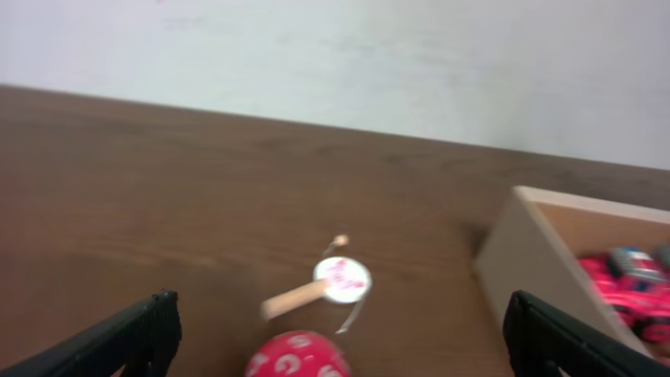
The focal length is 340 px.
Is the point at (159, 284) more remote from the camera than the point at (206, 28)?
no

